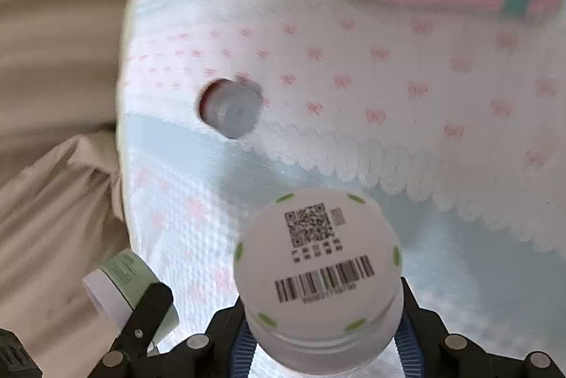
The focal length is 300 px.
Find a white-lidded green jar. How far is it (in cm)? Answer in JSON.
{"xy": [319, 255], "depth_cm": 7.9}
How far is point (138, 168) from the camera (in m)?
0.48
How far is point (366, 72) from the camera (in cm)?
21.3
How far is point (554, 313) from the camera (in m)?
0.17
